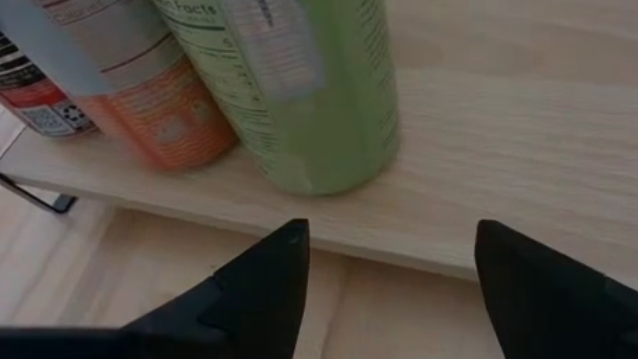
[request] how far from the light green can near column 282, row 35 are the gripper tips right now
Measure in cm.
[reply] Approximately 6.1 centimeters
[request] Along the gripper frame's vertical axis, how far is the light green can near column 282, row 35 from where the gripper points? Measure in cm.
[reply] Up by 4.7 centimeters
